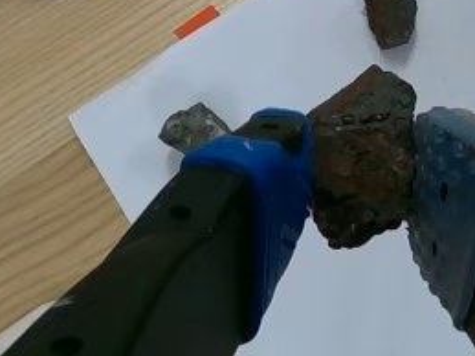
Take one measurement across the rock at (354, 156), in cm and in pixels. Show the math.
Real size: about 1.9 cm
Edges: (316, 156), (413, 156)
Size in the image = 413 - 316 = 97 px
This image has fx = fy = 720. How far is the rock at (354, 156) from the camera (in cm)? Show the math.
Distance = focal length * real size / size in the image = 720 * 1.9 / 97 = 14.1 cm
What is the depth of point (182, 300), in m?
0.093
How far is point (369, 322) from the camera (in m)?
0.261
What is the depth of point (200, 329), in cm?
10.2
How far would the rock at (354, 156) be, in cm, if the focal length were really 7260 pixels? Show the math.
Distance = focal length * real size / size in the image = 7260 * 1.9 / 97 = 142.2 cm
